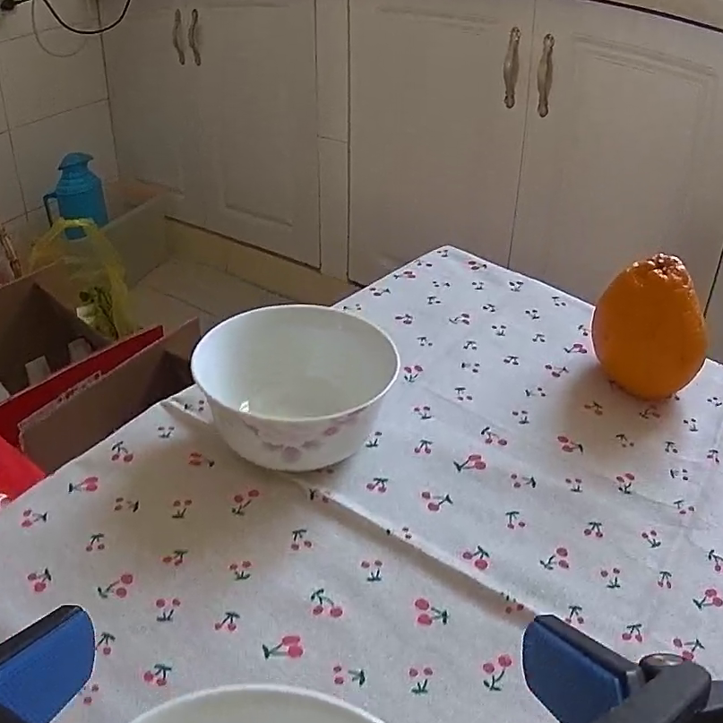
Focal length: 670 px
Q: Horizontal direction for moving the cherry-print cloth located at (510, 488) to the small white bowl located at (296, 383)? (left/right)
A: Left
Q: Is the small white bowl located at (296, 383) under 4 cm wide? Return a boolean.
A: False
